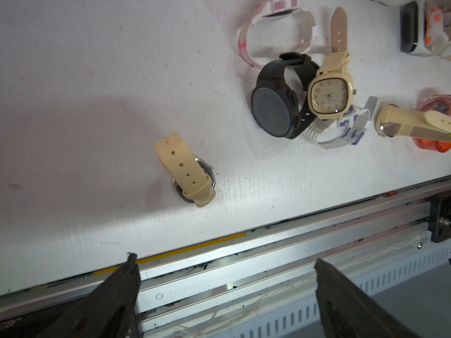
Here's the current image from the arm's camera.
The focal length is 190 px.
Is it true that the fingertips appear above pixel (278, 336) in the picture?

yes

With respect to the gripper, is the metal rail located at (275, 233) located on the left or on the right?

right

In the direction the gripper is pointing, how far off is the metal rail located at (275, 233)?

about 90 mm

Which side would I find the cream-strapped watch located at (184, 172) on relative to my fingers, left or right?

left

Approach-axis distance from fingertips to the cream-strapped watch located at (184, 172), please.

about 23 mm

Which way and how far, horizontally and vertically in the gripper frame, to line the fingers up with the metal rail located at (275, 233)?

right: 55 mm, then down: 66 mm

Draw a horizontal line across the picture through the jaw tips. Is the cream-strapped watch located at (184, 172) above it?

yes

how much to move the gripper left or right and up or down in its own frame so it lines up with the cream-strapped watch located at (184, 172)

left: 20 mm, then up: 42 mm

